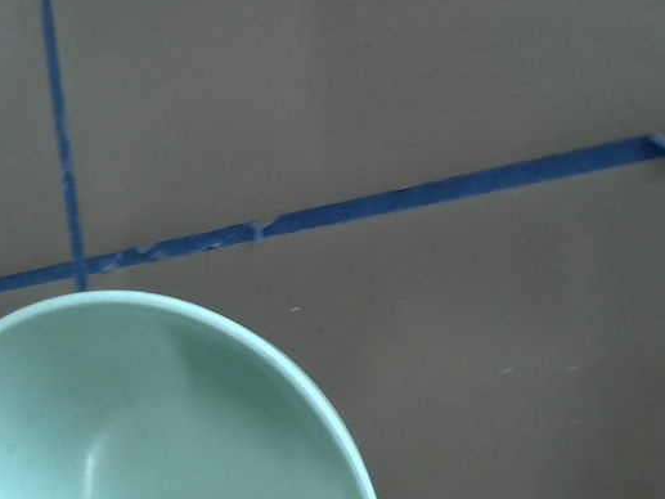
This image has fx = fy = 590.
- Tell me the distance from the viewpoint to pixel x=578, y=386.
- 23.9 centimetres.
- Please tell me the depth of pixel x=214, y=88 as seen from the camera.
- 31.2 centimetres.
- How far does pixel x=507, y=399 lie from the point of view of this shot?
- 25.1 centimetres.
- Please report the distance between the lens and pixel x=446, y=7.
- 26.0 centimetres.
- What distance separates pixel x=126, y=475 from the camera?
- 19.4 centimetres.
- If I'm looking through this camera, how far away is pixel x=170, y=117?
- 32.4 centimetres.
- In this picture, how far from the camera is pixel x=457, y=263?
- 25.9 centimetres.
